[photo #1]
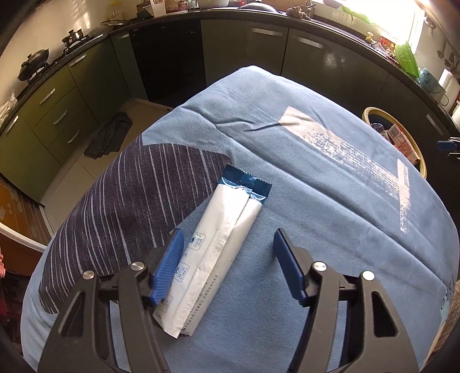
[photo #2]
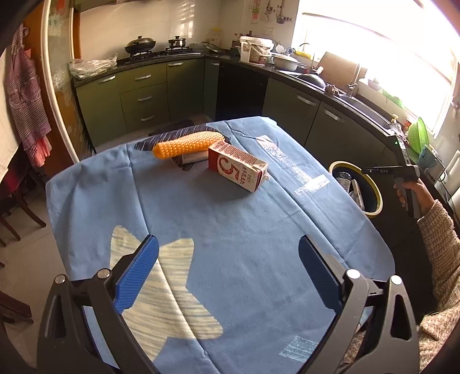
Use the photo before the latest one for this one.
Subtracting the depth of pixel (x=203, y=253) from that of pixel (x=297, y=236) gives 2.5 cm.
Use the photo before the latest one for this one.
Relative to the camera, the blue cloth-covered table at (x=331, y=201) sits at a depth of 13.6 cm.
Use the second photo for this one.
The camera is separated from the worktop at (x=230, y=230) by 27.5 cm.
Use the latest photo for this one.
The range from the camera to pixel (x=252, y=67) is 100.2 cm.
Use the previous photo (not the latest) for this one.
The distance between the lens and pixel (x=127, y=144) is 113.9 cm.
